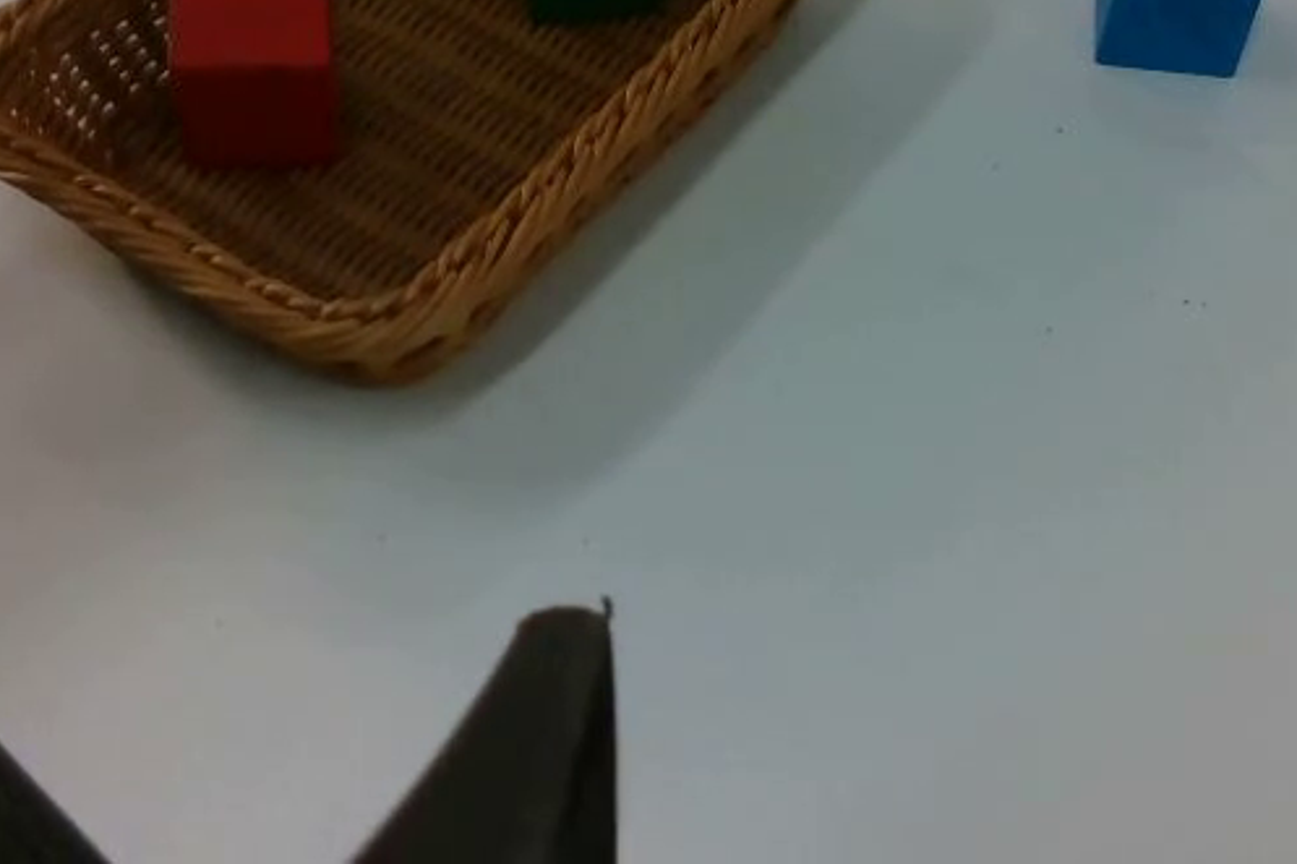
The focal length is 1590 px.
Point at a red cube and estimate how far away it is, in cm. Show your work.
Location: (251, 61)
Edge pixels: (170, 60), (332, 60)
Span in the image = 332 - 170 = 162 px
Actual span ≈ 4.8 cm
Distance = focal length · actual span / span in the image = 1590 · 4.8 / 162 = 47.1 cm
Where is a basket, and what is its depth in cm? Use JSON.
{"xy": [494, 126], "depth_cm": 54.7}
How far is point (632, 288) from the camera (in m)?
0.511
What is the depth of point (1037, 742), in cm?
41.0
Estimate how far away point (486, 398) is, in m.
0.481
